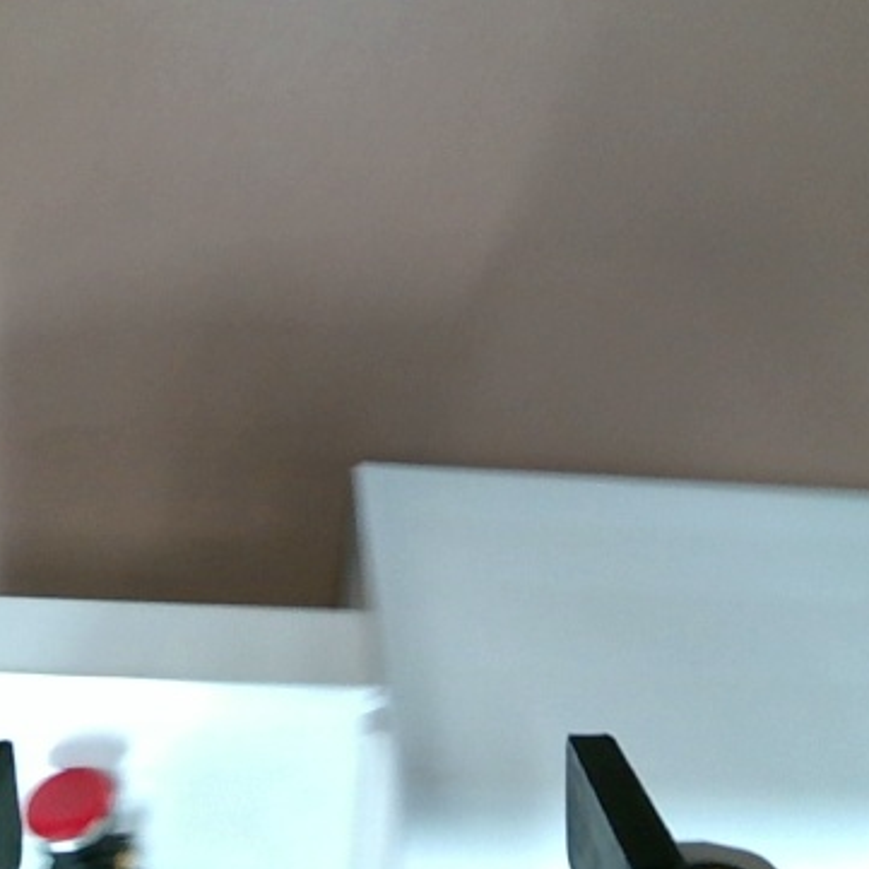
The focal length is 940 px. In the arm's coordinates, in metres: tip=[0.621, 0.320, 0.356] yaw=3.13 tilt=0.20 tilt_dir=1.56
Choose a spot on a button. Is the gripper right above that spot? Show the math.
Button: pixel (80, 850)
Spot straight below the gripper: (323, 321)
Offset right in the image ≈ -0.106 m
Offset up in the image ≈ -0.195 m
Image right, in the arm's axes = (cos(yaw), sin(yaw)) = (cos(3.13), sin(3.13)) = (-1.000, 0.012)
Image up, in the arm's axes = (-sin(yaw), cos(yaw)) = (-0.012, -1.000)
Move = offset right × image right + offset up × image up = -0.106 × (-1.000, 0.012) + (-0.195) × (-0.012, -1.000) = (0.108, 0.194) m
Target = tip + move = (0.621, 0.320) + (0.108, 0.194) = (0.729, 0.514) m
Length of the move = √(0.108² + 0.194²) = 0.222 m
Lined up (within 0.02 m)? 0.222 ≥ 0.02, so no
